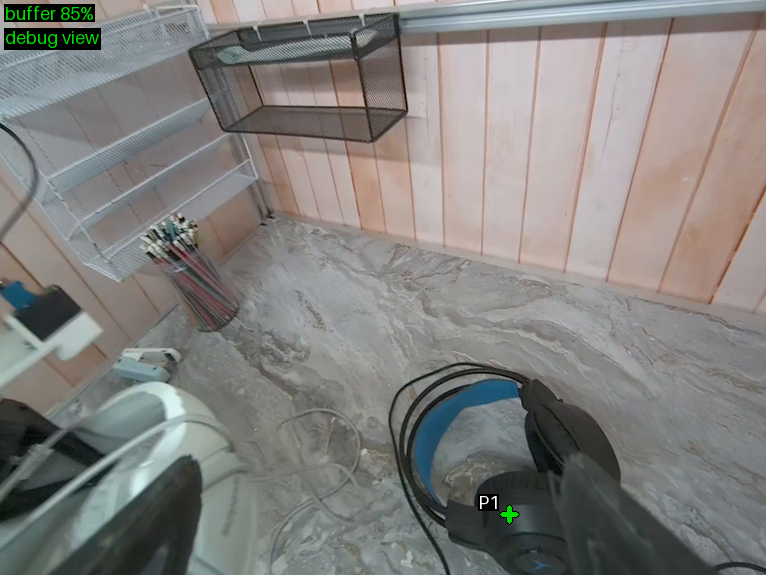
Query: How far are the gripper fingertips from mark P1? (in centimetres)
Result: 30.6cm in a straight line.
